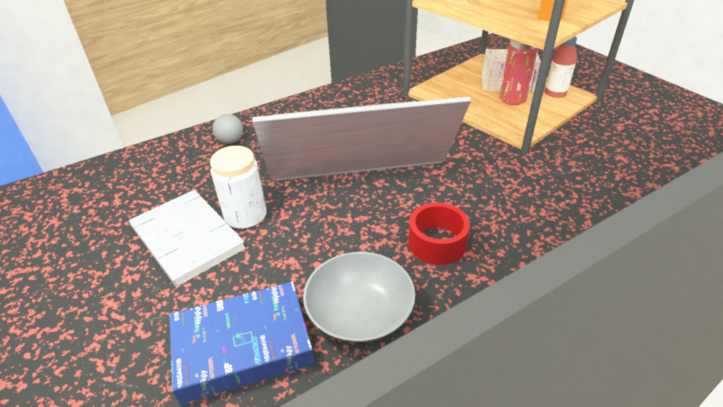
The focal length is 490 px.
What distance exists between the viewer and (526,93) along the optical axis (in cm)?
109.4

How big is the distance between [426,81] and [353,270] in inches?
25.08

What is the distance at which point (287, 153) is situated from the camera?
0.852 meters

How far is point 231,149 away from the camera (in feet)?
2.636

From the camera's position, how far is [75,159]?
7.013 ft

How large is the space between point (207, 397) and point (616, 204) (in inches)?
28.65

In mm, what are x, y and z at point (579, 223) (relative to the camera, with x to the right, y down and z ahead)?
(369, 33, 835)

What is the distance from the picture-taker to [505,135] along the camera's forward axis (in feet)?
3.357

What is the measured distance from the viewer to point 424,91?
3.845 feet

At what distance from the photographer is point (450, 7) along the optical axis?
1.000m

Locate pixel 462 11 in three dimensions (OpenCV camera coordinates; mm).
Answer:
(201, -381, 982)

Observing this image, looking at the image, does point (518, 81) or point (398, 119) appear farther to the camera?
point (518, 81)

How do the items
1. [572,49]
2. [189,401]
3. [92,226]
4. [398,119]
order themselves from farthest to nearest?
1. [572,49]
2. [92,226]
3. [398,119]
4. [189,401]

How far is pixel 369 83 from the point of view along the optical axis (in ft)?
4.039

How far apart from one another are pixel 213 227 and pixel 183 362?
0.267 m

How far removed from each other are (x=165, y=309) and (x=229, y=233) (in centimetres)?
15.7

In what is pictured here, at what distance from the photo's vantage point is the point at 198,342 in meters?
0.636

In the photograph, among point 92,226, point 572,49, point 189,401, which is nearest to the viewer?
point 189,401

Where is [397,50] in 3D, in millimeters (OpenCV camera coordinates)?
(204, -869, 2806)

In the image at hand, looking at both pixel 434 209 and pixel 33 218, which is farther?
pixel 33 218

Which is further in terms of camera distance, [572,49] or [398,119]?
[572,49]

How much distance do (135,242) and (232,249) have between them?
0.175 meters

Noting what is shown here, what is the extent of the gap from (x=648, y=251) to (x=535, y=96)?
0.649m
